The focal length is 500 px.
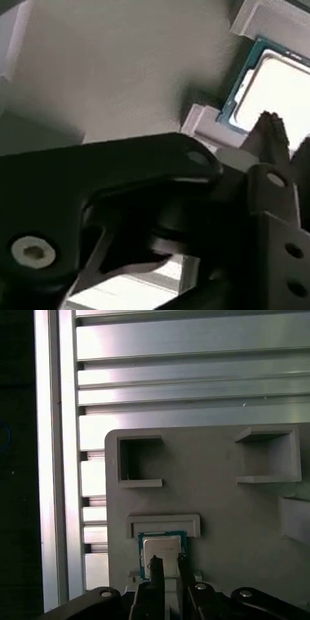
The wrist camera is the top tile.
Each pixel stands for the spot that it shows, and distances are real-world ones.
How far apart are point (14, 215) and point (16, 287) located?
0.046ft

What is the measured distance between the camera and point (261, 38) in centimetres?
17.6

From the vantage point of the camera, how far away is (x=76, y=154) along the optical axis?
0.332 feet

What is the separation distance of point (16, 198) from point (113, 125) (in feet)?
0.430

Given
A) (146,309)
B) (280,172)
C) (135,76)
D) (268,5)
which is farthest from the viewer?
(146,309)

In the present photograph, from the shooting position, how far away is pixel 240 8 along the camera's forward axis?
0.172 m

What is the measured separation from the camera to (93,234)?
0.098m

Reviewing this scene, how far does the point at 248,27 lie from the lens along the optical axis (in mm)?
175

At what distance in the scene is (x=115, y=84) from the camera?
205 mm

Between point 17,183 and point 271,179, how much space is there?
57 millimetres

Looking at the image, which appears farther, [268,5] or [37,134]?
[37,134]

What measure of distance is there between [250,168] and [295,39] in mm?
75

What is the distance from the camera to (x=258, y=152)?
0.510ft

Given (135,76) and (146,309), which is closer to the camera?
(135,76)

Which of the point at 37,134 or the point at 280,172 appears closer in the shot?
the point at 280,172

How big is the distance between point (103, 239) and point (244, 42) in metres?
0.114

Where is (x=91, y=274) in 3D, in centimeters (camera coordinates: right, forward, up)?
(-1.2, 10.1, -2.4)

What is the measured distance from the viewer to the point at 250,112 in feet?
0.615

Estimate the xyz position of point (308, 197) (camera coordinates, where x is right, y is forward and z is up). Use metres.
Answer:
(0.041, 0.131, -0.011)

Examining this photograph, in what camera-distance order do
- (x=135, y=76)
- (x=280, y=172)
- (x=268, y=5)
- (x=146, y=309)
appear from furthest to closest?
(x=146, y=309)
(x=135, y=76)
(x=268, y=5)
(x=280, y=172)

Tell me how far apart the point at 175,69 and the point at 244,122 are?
0.034 metres

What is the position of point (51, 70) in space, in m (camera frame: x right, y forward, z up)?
(-0.039, 0.206, 0.032)

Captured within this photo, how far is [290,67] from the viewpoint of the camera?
0.177m
